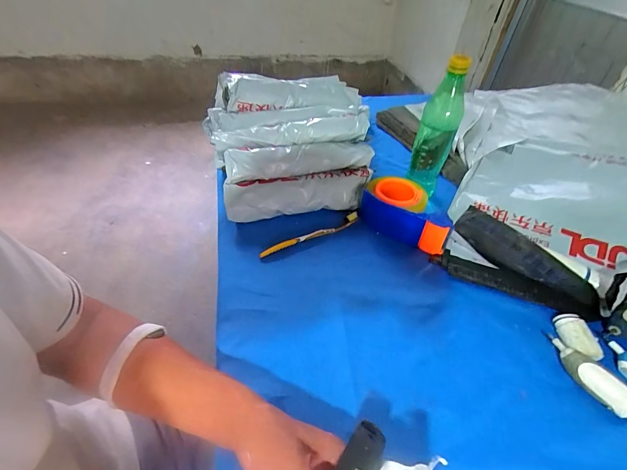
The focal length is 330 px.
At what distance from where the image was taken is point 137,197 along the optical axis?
5.162ft

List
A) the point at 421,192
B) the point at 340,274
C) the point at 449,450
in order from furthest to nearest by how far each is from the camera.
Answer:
the point at 421,192, the point at 340,274, the point at 449,450

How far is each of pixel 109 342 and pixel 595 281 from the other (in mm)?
622

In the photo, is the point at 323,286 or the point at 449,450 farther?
the point at 323,286

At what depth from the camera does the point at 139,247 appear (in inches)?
52.17

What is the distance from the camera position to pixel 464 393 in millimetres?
364

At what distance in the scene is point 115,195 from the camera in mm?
1596

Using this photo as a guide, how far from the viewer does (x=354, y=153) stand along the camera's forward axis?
568 millimetres

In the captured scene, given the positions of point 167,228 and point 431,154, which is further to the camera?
point 167,228

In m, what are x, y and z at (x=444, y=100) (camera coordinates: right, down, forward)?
(0.206, -0.213, 0.514)

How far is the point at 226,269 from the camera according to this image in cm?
47.5

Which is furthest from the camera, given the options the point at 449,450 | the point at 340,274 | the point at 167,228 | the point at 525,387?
the point at 167,228

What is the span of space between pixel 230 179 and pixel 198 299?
2.504ft

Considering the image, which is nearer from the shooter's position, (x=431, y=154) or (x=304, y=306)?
(x=304, y=306)

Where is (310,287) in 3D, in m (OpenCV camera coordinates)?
(-0.005, 0.075, 0.465)

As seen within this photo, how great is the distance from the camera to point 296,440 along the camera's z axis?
0.264m

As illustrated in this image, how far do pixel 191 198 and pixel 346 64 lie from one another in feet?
5.667

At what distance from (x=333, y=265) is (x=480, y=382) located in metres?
0.237

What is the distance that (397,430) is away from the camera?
0.335 meters

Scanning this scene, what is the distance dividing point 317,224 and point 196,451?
1.174 feet

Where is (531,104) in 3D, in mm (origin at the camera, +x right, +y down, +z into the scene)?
(606, -363, 908)

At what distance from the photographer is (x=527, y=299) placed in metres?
0.460
